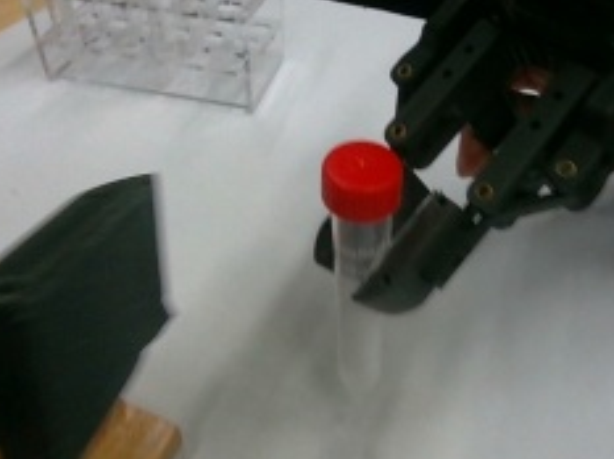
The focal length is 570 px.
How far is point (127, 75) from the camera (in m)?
0.403
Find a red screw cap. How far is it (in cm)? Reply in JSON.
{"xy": [362, 170], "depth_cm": 15.1}
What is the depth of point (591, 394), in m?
0.254
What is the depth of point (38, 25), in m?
0.468
